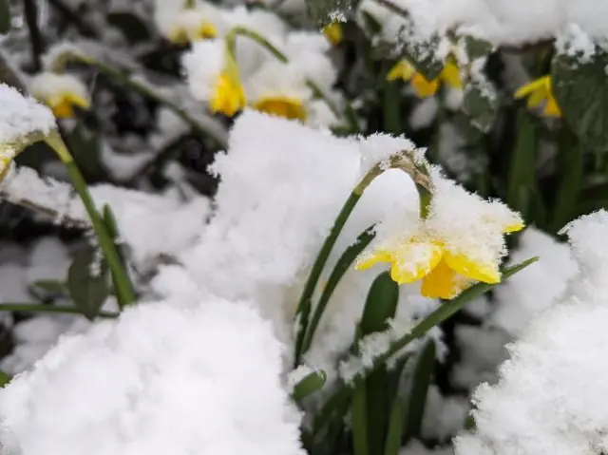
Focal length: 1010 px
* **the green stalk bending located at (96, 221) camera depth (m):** 0.429
